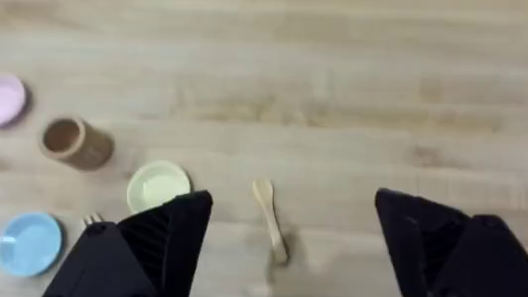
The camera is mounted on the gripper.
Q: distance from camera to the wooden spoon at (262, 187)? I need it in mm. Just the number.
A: 459
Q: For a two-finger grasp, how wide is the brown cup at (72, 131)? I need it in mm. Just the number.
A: 55
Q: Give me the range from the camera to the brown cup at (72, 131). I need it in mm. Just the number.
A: 456
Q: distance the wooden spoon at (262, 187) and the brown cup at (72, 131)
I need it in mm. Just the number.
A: 249
